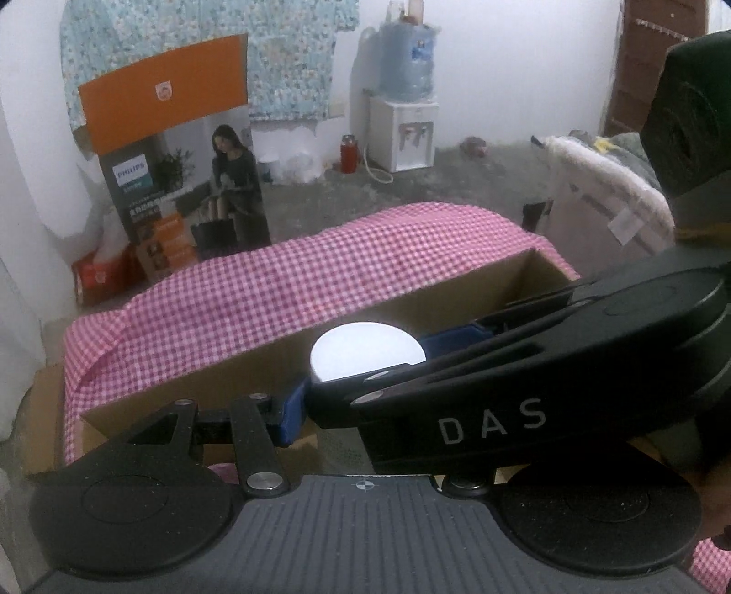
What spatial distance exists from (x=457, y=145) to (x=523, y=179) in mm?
445

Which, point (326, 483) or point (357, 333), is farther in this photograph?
point (357, 333)

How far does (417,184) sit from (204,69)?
1.049 metres

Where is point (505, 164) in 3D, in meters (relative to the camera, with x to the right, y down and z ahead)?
(0.769, -0.776, 1.715)

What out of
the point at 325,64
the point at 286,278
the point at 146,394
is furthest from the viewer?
the point at 325,64

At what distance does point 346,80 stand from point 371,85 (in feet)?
0.404

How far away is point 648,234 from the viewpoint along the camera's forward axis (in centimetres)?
43.4

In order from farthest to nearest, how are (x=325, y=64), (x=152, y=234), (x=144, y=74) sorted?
(x=325, y=64) → (x=152, y=234) → (x=144, y=74)

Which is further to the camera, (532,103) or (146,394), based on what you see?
(532,103)

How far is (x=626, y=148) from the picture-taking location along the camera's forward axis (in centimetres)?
56.0

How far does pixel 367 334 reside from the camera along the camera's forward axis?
140 millimetres

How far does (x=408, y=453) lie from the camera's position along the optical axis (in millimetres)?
80

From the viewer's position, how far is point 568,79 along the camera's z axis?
1.694 m

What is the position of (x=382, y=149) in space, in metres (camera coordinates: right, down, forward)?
(0.064, -0.730, 1.522)

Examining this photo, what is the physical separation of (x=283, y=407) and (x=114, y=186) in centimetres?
92.7

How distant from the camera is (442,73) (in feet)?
4.795

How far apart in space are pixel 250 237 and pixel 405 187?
74.5 cm

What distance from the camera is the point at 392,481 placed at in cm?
6.5

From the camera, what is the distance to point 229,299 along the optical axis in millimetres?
305

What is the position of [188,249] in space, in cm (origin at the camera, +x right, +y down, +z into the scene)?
(-54.8, -16.4, 93.8)

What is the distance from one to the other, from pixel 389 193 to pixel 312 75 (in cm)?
66.3

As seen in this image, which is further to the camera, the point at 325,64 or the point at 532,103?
the point at 532,103

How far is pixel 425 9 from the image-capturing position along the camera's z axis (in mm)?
1174
